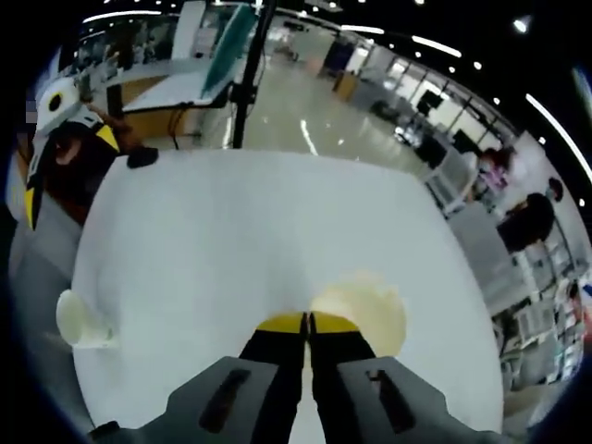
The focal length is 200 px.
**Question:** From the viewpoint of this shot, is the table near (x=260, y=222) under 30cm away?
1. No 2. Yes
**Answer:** 1

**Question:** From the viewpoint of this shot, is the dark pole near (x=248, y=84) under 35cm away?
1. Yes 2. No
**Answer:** 2

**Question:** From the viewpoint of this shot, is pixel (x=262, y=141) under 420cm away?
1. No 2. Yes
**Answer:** 2

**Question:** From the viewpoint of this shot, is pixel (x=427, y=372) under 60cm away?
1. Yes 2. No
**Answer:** 1

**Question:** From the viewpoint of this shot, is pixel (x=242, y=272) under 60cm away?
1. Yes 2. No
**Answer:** 1

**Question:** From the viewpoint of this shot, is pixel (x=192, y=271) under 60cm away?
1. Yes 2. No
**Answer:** 1

